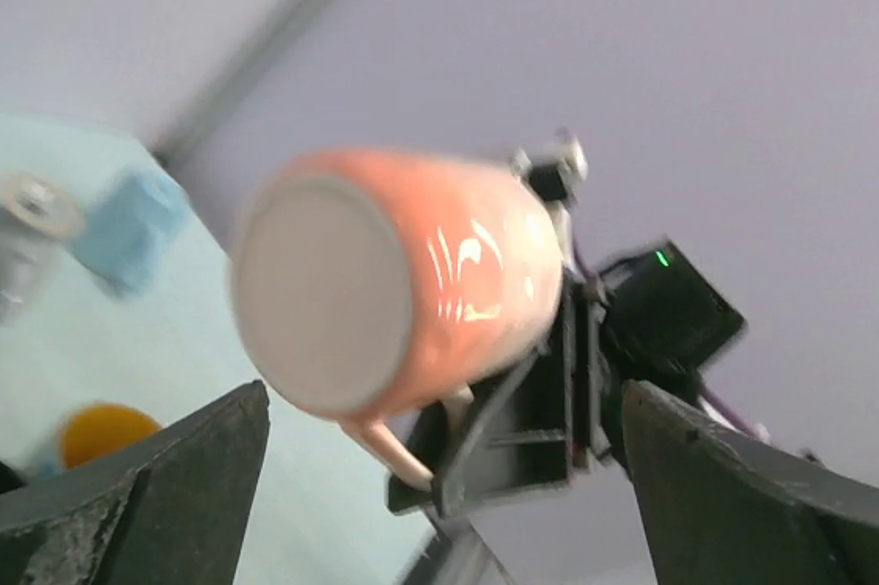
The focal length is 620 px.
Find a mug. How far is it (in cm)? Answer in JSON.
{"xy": [128, 235], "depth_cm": 62.8}
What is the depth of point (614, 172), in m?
0.793
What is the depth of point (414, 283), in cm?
16.8
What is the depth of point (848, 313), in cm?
74.9
